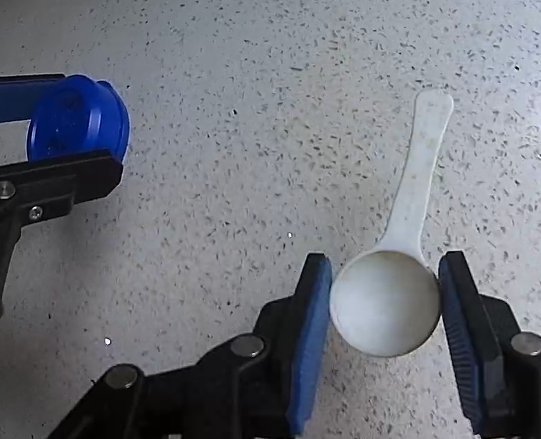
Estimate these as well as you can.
Query: Quick check: how far is pixel x=247, y=359 from pixel x=61, y=369?
A: 116 mm
B: 235 mm
Result: B
Query: distance camera pixel x=410, y=295
A: 185 mm
B: 501 mm
C: 304 mm
D: 112 mm
Result: D
Query: Let me know the depth of pixel x=220, y=24.
A: 467 mm
B: 130 mm
C: 247 mm
D: 886 mm
Result: C
